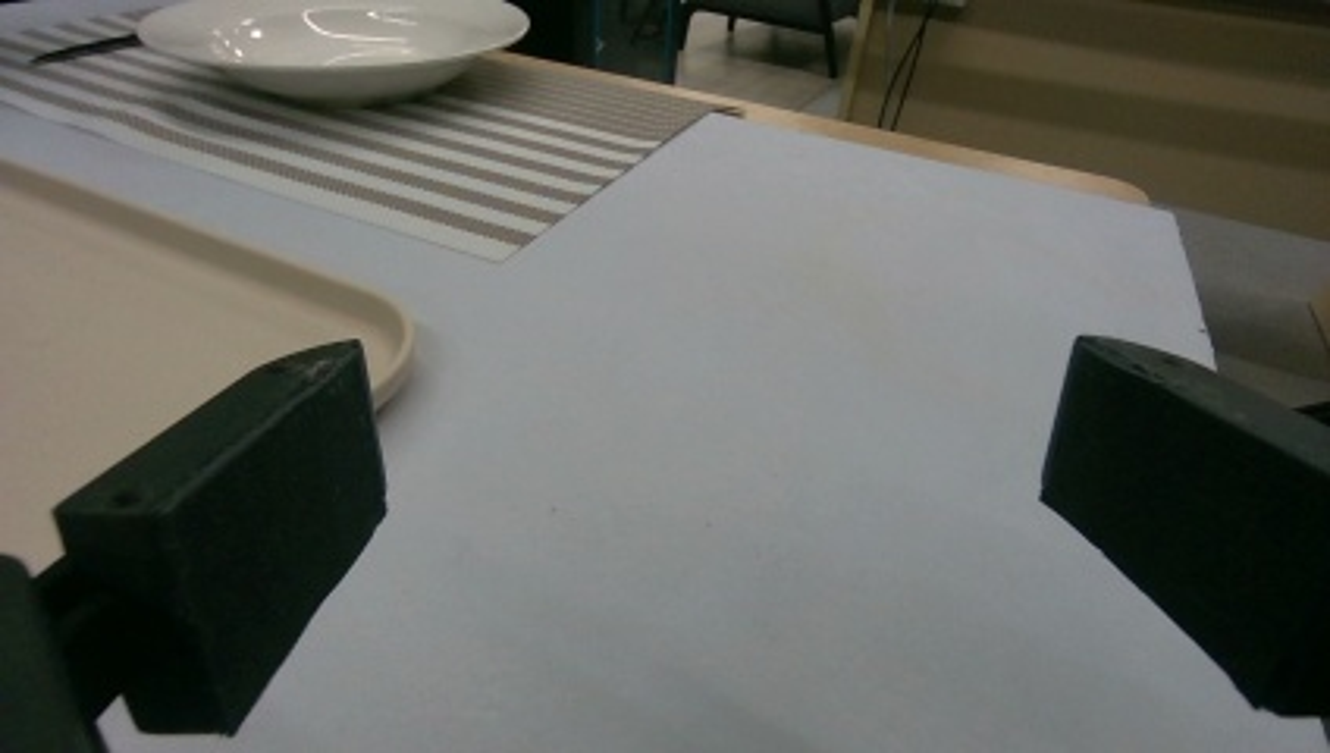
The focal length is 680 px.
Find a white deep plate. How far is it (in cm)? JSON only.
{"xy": [412, 39], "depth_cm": 46.6}
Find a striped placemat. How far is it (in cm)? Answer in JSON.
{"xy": [462, 164], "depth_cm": 33.6}
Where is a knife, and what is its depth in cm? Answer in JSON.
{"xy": [117, 42], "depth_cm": 45.4}
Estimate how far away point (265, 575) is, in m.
0.06
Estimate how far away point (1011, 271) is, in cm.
28.3
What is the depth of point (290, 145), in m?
0.34
